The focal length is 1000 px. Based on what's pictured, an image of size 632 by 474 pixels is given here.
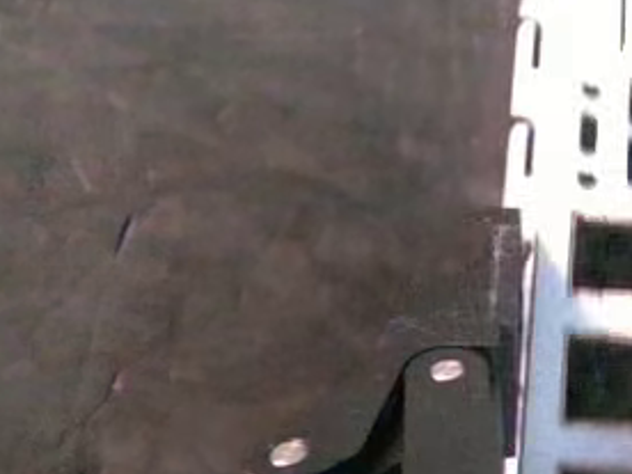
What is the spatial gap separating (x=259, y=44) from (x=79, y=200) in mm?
44

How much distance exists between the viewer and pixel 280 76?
194 mm

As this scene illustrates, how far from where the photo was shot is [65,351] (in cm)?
17.0

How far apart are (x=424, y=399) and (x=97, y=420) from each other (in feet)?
0.235

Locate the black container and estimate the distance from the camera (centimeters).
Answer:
(42, 133), 18.0 centimeters

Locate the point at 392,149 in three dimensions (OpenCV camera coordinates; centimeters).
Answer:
(1.5, -1.7, 19.5)

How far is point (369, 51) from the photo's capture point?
7.87 inches

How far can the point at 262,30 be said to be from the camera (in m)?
0.195

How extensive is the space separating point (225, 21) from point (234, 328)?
5.8cm

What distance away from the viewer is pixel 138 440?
16.8 centimetres

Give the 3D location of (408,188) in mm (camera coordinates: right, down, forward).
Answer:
(18, -9, 193)

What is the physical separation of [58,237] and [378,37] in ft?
0.234

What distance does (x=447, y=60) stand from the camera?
0.204 meters

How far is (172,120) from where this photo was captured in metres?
0.186

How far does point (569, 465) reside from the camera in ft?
0.457
